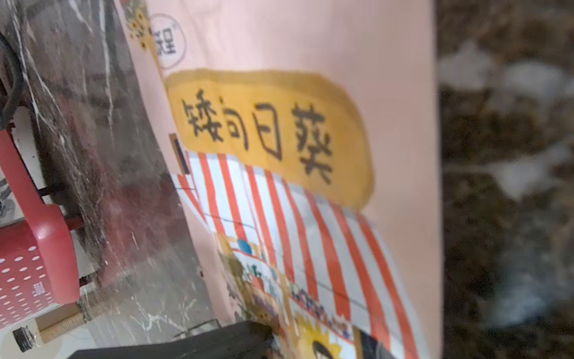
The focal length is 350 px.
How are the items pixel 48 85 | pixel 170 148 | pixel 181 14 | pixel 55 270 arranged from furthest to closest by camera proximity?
pixel 55 270 > pixel 48 85 > pixel 170 148 > pixel 181 14

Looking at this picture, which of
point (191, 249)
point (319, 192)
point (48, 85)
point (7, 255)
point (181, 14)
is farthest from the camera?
point (7, 255)

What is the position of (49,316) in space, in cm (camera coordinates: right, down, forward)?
(-44.9, 24.7, 70.9)

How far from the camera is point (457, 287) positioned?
7.0 centimetres

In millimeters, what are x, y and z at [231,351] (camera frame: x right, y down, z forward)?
(-21, 62, 134)

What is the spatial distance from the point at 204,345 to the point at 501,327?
4.21 inches

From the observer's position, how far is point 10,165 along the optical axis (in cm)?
36.1

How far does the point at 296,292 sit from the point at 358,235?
0.038 meters

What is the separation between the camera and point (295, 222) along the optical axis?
9.8 centimetres

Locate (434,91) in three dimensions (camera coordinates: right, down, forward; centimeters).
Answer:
(2.7, -1.5, 6.3)

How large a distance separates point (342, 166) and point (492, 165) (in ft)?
0.100

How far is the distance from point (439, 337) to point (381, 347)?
1.6 centimetres

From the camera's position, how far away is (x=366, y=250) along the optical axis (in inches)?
3.17

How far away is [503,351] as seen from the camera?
0.218 feet

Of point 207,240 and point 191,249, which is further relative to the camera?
point 191,249

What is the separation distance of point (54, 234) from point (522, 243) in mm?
399

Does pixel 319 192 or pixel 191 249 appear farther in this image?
pixel 191 249

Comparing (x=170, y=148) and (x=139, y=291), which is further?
(x=139, y=291)

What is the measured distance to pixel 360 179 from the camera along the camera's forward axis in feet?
0.250

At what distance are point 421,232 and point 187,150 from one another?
9.8 centimetres

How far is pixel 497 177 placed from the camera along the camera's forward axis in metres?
0.059

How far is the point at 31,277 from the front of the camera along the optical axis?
400 millimetres

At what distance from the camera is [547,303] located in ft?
0.188
